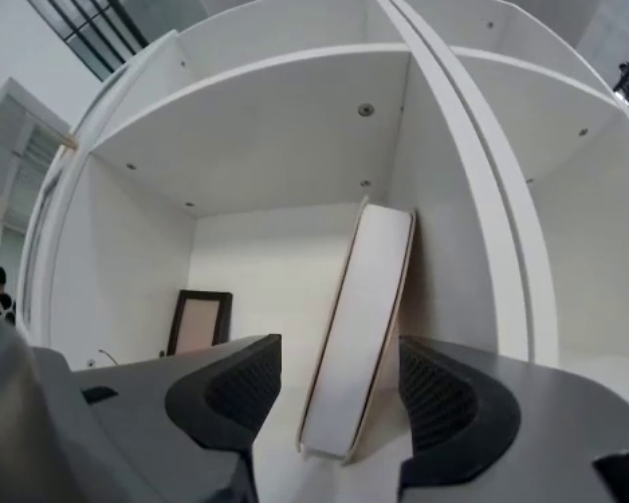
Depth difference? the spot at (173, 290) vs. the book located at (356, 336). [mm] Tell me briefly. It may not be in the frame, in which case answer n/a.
203 mm behind.

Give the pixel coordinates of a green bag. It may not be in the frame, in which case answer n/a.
n/a

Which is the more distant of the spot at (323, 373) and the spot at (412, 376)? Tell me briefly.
The spot at (323, 373), it's more distant.

